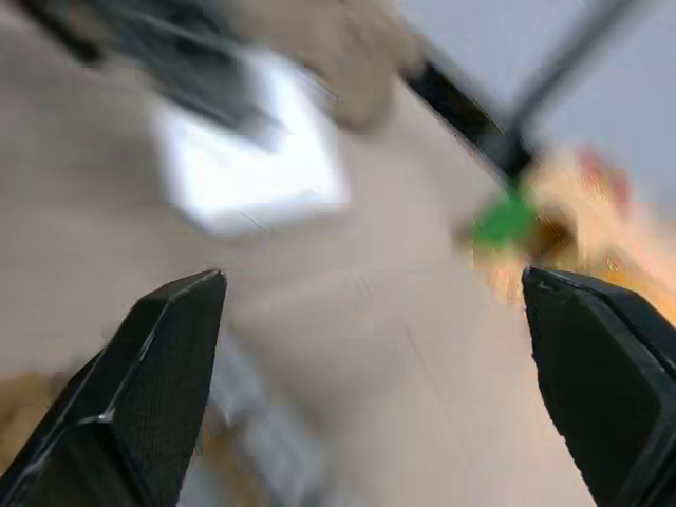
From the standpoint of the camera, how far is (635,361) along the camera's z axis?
6.2cm

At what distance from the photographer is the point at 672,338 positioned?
63 millimetres

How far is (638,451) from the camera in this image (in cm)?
6.2

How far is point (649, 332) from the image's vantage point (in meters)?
0.065

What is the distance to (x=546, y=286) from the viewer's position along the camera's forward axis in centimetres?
8.9

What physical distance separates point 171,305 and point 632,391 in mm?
75

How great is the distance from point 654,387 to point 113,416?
7.5 cm

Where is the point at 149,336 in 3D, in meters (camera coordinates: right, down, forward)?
(-0.029, 0.013, 0.065)

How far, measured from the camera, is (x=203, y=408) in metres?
0.085

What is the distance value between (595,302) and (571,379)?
16 mm

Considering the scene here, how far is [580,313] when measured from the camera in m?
0.075

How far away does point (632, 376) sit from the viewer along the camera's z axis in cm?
6.3

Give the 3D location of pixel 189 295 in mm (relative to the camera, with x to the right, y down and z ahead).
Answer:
(-28, 8, 81)

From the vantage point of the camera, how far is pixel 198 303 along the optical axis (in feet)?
0.280

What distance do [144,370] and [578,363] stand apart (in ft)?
0.244

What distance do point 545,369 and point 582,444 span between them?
17mm

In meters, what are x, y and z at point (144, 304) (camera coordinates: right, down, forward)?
(-0.033, 0.009, 0.073)
